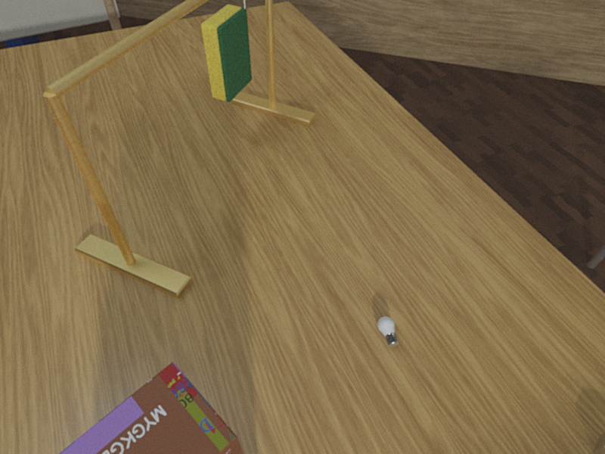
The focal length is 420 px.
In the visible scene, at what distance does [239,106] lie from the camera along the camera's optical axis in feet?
2.568

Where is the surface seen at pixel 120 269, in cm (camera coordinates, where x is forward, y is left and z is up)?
(52.7, 22.7, -5.3)

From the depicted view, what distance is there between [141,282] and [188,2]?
12.99 inches

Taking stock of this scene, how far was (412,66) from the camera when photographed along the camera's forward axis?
2522 mm

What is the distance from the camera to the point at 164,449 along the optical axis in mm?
209

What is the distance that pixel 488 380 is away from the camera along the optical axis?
457 mm

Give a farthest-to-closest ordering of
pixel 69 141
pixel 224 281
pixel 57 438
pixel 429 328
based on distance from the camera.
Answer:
pixel 224 281, pixel 429 328, pixel 57 438, pixel 69 141

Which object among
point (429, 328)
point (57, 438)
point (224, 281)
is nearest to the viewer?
point (57, 438)

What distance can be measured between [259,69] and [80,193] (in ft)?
1.433

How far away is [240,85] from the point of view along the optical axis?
2.075 feet

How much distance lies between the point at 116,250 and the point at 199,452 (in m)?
0.393

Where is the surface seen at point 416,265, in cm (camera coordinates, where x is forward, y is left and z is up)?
(55.5, -14.9, -5.0)

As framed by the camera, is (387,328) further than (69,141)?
Yes

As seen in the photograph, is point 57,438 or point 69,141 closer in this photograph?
point 69,141

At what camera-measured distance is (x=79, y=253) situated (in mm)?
546

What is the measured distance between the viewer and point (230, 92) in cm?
61.2

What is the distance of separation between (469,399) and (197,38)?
89.0cm

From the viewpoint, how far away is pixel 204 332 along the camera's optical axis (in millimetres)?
486

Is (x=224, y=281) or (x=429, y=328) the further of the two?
(x=224, y=281)

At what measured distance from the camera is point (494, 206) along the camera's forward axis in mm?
629

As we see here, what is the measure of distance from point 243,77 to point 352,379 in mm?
451

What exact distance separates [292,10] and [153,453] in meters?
1.079

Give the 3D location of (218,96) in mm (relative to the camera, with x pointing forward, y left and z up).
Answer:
(619, 122, 191)
